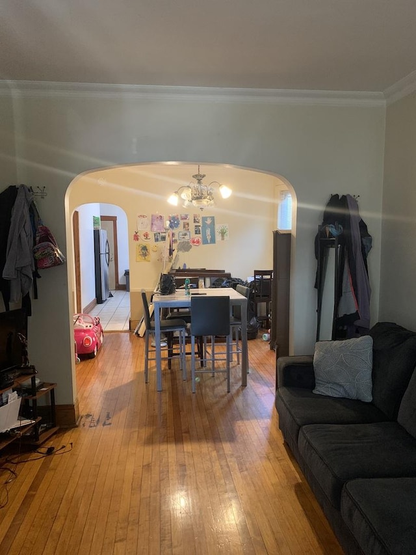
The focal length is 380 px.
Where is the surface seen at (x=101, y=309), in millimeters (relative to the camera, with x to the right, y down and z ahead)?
(-2379, 713, 8453)

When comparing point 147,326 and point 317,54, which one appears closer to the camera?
point 317,54

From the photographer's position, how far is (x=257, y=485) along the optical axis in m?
2.36

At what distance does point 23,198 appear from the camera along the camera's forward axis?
9.25 feet

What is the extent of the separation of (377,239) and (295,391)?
1.56 metres

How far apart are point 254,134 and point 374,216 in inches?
49.9

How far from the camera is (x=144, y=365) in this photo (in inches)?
182

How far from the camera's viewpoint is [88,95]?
2988 mm

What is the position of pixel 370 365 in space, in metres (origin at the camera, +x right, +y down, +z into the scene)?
(1.11, 0.60, 2.58)

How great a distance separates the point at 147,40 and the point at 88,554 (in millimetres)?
2817

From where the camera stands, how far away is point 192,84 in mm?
2957

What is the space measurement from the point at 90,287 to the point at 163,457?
6.14m

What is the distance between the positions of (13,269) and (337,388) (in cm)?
243

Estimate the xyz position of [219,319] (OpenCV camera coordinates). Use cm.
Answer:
(11, 41, 376)

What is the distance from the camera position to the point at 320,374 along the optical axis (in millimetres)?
2682

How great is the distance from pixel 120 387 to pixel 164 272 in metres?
2.85

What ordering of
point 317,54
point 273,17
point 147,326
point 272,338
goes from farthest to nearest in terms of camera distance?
point 272,338, point 147,326, point 317,54, point 273,17

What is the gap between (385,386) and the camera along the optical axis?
242cm

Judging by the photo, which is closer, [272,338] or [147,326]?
[147,326]

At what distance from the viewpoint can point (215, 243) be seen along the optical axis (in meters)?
6.68

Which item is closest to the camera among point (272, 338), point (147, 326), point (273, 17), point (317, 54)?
point (273, 17)

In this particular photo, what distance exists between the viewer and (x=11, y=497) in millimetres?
2270

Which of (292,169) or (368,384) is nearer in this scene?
(368,384)
